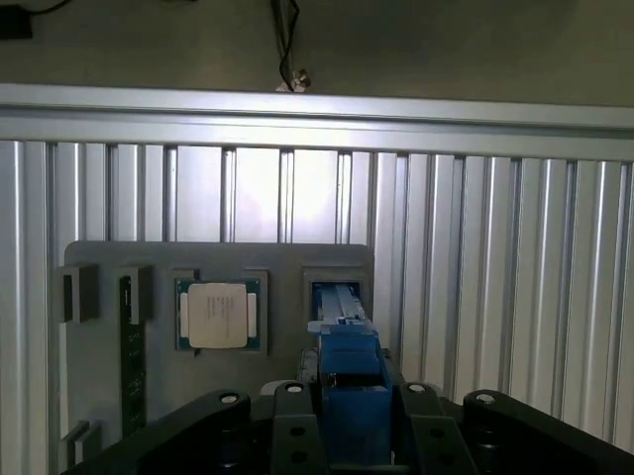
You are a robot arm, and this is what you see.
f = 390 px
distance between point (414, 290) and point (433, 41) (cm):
103.0
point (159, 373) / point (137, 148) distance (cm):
15.3
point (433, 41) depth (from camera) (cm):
107.5
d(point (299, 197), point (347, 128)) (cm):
5.8
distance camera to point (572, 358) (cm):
27.8
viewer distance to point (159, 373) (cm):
26.3
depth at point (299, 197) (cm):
26.7
